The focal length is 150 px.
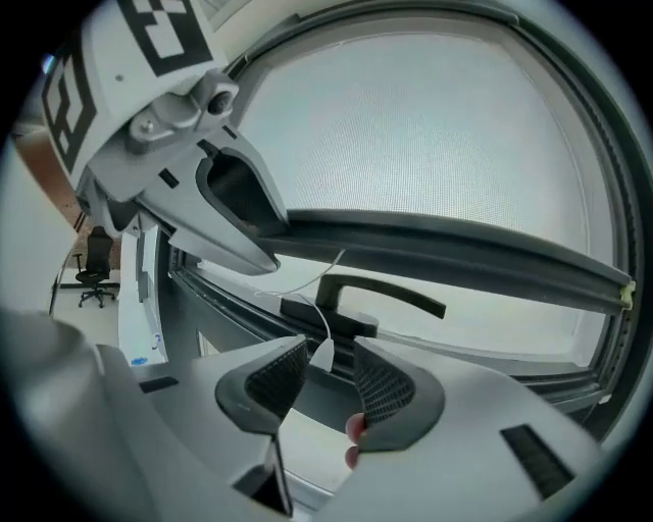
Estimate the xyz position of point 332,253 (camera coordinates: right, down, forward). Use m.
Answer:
(0.002, -0.007, 0.118)

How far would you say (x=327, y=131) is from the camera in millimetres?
209

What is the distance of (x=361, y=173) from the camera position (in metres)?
0.185

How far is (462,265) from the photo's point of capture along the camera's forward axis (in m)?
0.082

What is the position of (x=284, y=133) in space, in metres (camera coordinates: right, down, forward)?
(-0.091, -0.257, 0.247)

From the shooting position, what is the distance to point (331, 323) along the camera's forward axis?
0.152 meters

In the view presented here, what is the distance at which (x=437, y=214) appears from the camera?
0.148 metres

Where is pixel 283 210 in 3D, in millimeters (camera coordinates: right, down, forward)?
(-43, -47, 134)

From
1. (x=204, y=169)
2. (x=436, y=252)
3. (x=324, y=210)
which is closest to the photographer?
(x=204, y=169)

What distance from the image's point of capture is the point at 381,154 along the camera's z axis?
0.574 feet

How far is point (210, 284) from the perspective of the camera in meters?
0.232

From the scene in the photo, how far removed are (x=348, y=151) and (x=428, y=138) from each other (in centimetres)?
11.2

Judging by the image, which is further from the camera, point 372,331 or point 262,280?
point 262,280

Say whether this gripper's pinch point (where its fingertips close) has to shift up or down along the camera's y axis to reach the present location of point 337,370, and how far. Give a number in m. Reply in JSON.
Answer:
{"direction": "down", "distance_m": 0.039}

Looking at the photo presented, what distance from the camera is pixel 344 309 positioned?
161mm

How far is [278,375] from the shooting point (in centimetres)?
6.2

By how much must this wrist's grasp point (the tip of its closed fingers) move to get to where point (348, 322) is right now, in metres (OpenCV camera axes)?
(0.025, 0.007, 0.039)

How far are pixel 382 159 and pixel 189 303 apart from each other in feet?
1.364

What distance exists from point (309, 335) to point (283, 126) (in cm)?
37.7

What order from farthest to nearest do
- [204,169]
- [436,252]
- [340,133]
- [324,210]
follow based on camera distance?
[340,133]
[324,210]
[436,252]
[204,169]

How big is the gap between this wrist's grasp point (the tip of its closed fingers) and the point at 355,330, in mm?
49

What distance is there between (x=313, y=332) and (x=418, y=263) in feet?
0.383

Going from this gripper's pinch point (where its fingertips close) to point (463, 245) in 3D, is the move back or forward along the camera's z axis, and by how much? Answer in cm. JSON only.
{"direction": "back", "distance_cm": 2.1}

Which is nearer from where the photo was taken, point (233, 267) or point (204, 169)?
point (204, 169)

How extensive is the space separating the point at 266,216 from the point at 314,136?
19.6cm

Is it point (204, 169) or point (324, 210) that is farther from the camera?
point (324, 210)

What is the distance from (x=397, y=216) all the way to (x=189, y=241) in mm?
131
